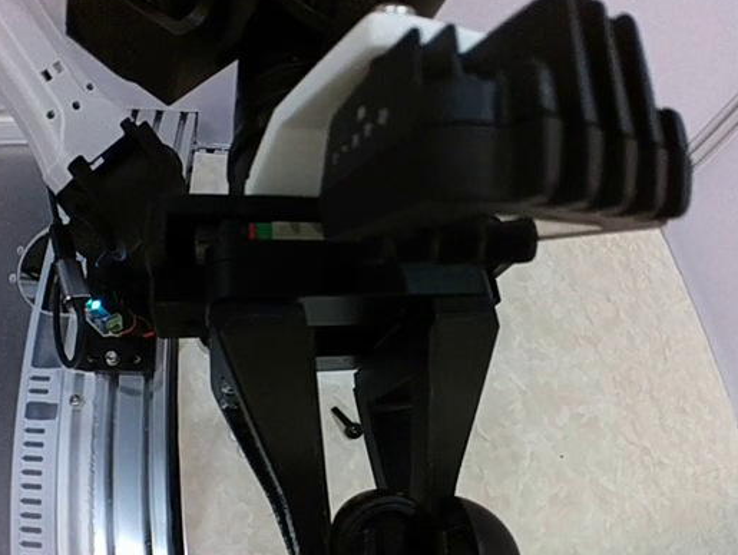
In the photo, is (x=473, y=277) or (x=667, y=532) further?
(x=667, y=532)

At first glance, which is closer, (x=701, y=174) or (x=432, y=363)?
(x=432, y=363)

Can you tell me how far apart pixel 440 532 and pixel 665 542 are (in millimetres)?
504

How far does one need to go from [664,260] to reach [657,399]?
260mm

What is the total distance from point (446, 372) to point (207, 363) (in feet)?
1.042

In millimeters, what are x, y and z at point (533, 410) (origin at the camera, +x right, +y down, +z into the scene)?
(163, 132, 455)

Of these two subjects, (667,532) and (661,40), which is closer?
(667,532)

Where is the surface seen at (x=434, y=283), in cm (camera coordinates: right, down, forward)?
(1.6, 0.1, 11.8)

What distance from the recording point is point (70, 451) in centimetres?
31.3

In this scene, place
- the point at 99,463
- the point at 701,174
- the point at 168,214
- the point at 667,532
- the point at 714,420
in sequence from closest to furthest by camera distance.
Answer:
the point at 168,214
the point at 99,463
the point at 667,532
the point at 714,420
the point at 701,174

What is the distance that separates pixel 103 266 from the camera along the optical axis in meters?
0.331

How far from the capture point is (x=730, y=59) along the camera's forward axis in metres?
0.500

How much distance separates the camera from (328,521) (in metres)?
0.100

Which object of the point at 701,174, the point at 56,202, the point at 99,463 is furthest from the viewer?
the point at 701,174

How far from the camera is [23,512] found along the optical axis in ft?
0.900

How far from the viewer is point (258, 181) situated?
11.0cm

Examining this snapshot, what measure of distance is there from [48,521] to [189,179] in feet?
1.160

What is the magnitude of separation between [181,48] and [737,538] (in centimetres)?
73.4

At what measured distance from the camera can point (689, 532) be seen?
424mm

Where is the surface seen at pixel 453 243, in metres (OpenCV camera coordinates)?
(0.021, -0.009, 0.123)

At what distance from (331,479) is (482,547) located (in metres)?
0.305

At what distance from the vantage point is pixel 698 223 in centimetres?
65.7

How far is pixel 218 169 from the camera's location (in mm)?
504
